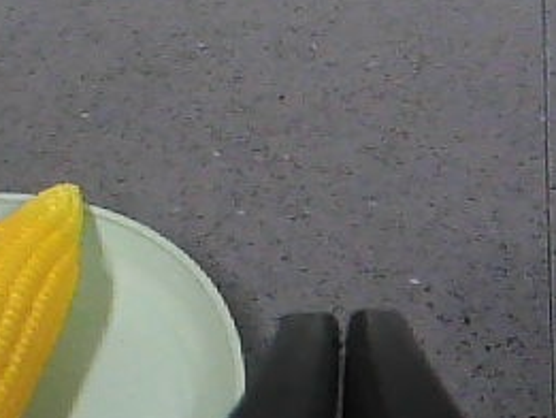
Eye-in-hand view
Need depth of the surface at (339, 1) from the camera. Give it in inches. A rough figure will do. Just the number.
23
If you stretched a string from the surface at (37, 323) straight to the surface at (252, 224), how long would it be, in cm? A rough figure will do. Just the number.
12
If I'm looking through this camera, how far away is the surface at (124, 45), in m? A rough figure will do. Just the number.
0.56
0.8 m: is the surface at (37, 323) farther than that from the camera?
No
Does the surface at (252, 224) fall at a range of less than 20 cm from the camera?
No
